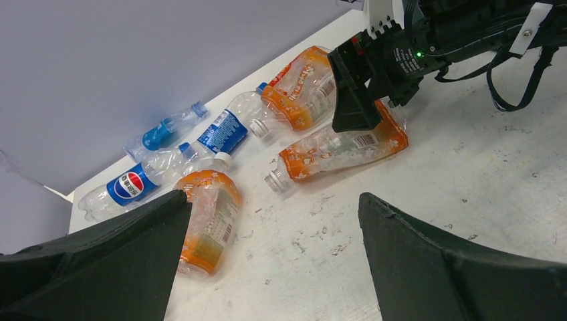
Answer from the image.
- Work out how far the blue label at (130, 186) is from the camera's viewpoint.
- About 53.3 centimeters
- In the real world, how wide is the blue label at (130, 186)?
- About 7.4 centimeters
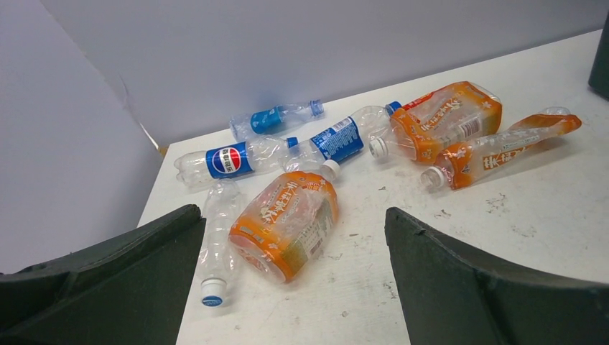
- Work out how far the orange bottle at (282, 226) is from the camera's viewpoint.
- About 40.0 centimeters
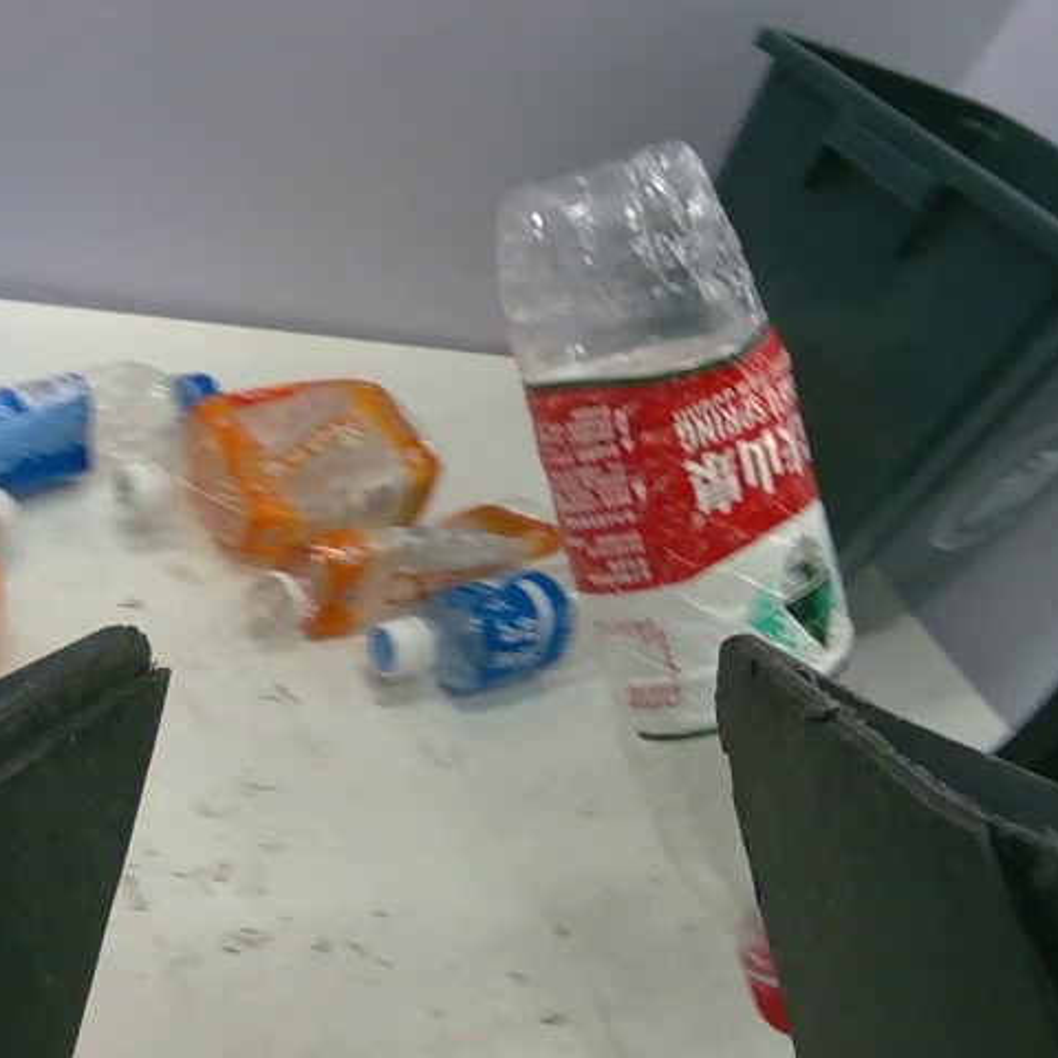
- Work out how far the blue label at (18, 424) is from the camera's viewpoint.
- About 49.7 centimeters
